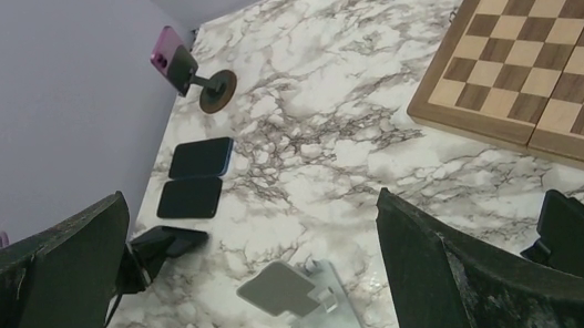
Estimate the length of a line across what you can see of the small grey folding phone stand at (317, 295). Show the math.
True size ≈ 8.2 cm
Endpoints: (290, 327), (335, 274)
Size in pixels = √((335 − 290)² + (327 − 274)²) = 70 px
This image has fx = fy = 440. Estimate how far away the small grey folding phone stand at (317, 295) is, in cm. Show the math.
Depth = focal length × true size ÷ size in pixels = 440 × 8.2 ÷ 70 = 51.5 cm
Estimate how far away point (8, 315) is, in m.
0.084
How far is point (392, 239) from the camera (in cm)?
12.8
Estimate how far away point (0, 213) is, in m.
0.702
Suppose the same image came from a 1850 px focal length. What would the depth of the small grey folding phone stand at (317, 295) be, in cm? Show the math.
Depth = focal length × true size ÷ size in pixels = 1850 × 8.2 ÷ 70 = 216.7 cm
